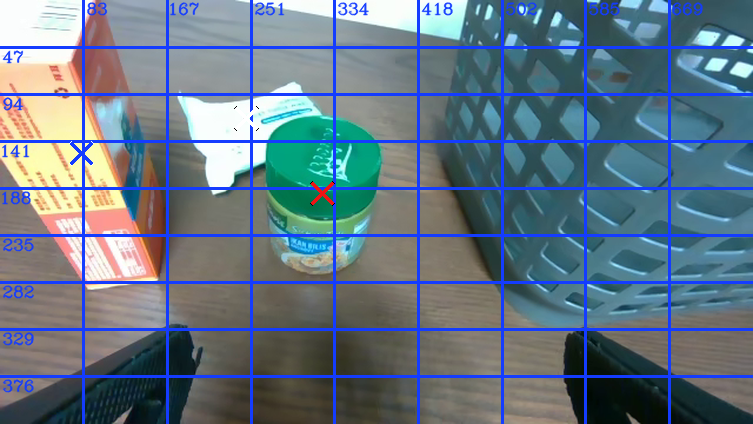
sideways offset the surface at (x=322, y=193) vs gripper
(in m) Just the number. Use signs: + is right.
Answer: -0.029
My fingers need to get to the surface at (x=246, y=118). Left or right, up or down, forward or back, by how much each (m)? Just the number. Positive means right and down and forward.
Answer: (-0.103, -0.008, 0.227)
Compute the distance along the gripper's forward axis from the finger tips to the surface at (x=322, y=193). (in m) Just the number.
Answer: 0.111
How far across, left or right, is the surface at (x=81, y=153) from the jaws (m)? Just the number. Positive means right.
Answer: -0.126
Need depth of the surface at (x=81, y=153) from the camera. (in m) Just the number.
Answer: 0.161
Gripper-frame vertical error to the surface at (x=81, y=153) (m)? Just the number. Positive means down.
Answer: -0.024
